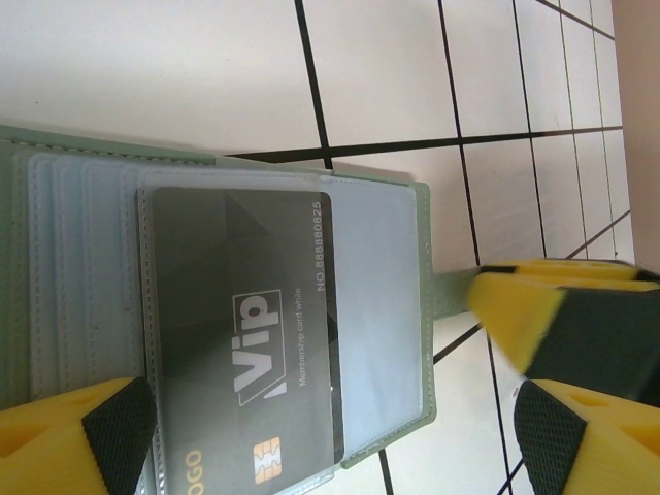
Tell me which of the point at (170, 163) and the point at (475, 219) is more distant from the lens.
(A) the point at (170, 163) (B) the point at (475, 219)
(B)
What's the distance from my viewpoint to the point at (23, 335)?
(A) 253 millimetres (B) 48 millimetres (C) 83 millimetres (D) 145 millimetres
(C)
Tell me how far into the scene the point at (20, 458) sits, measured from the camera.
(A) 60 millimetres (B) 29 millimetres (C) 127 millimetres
(A)
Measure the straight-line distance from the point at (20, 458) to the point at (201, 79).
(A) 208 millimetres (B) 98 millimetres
(B)
